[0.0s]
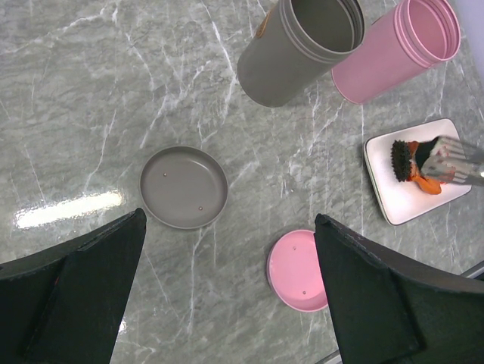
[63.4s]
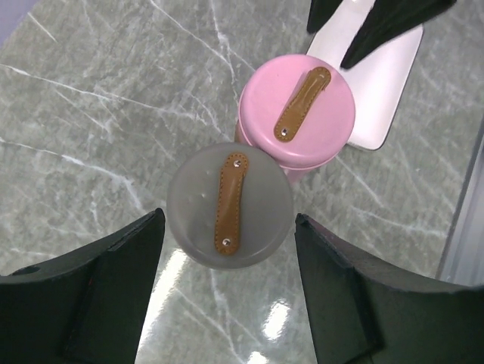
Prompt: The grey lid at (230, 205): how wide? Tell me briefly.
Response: About 4.0 in.

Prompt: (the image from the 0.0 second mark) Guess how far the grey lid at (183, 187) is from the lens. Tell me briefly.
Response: Estimated at 15.5 in.

